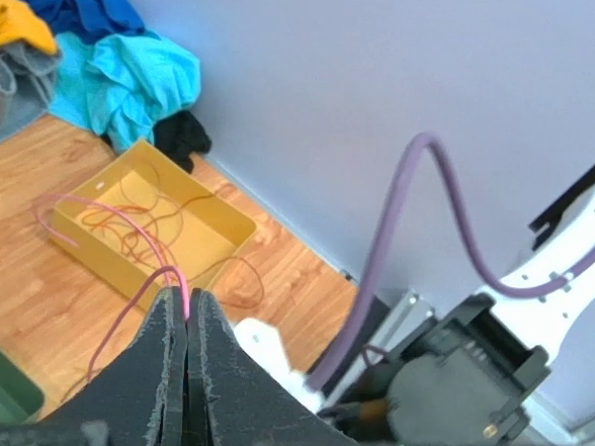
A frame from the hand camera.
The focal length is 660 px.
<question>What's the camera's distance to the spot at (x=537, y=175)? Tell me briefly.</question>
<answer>32.7 inches from the camera.</answer>
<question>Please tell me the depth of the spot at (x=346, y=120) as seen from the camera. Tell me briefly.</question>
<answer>It's about 36.2 inches away.</answer>
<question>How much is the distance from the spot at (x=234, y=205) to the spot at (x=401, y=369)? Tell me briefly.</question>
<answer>Best guess: 22.9 inches.</answer>
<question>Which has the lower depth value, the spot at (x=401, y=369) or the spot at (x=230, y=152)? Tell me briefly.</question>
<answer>Pretty sure it's the spot at (x=401, y=369).</answer>
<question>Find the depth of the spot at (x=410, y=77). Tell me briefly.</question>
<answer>It's roughly 33.4 inches from the lens.</answer>
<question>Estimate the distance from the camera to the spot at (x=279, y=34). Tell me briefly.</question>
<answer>About 35.8 inches from the camera.</answer>
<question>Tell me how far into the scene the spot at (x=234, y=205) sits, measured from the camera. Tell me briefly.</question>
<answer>That's 37.7 inches.</answer>
